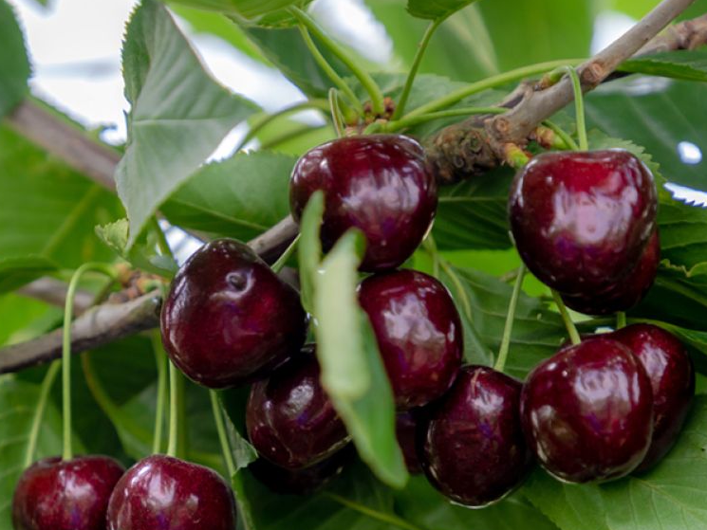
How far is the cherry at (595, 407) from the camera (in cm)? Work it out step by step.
Opposite edges: (591, 335), (591, 483)
True size ≈ 2.5 cm
Size in the image = 483 - 335 = 148 px
Focal length ≈ 3730 px
Distance = focal length · true size / size in the image = 3730 · 2.5 / 148 = 63.0 cm
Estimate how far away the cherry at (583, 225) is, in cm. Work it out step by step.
Opposite edges: (582, 151), (582, 302)
True size ≈ 2.5 cm
Size in the image = 302 - 151 = 151 px
Distance = focal length · true size / size in the image = 3730 · 2.5 / 151 = 61.8 cm
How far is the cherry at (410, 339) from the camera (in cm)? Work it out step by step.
Opposite edges: (395, 270), (440, 398)
True size ≈ 2.3 cm
Size in the image = √((440 - 395)² + (398 - 270)²) = 136 px
Distance = focal length · true size / size in the image = 3730 · 2.3 / 136 = 63.1 cm
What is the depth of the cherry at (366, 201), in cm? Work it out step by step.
Opposite edges: (290, 201), (438, 201)
True size ≈ 2.5 cm
Size in the image = 438 - 290 = 148 px
Distance = focal length · true size / size in the image = 3730 · 2.5 / 148 = 63.0 cm
